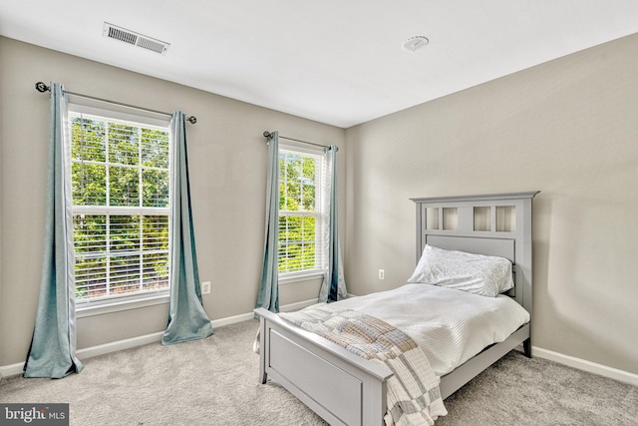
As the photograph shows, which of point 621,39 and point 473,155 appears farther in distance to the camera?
point 473,155

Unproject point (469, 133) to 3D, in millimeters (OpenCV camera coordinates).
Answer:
(1507, -801, 3162)

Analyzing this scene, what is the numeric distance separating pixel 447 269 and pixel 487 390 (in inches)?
39.4

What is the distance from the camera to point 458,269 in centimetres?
278

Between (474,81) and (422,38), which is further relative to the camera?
(474,81)

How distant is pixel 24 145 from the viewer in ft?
7.67

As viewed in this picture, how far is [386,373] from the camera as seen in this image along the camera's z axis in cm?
139

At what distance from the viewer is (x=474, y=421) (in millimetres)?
1820

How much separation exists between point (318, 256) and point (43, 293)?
9.27 ft

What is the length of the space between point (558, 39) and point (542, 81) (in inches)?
16.4

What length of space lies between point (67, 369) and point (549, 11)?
13.5 feet

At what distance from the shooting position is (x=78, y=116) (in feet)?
8.43

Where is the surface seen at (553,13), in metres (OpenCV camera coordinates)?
(1.50, -1.27, 2.01)

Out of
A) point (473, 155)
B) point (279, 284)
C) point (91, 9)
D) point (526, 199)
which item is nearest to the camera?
point (91, 9)

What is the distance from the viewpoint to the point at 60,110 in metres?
2.38

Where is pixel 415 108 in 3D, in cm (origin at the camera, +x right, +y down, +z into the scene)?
(111, -121, 365)

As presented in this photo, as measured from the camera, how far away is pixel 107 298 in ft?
8.88

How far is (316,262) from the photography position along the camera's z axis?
168 inches

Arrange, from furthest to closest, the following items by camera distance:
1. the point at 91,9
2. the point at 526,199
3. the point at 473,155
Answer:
1. the point at 473,155
2. the point at 526,199
3. the point at 91,9

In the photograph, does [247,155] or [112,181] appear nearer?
[112,181]

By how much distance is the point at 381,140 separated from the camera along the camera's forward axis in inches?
160

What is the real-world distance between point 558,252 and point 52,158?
403 cm

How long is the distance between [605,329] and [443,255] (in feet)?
4.10
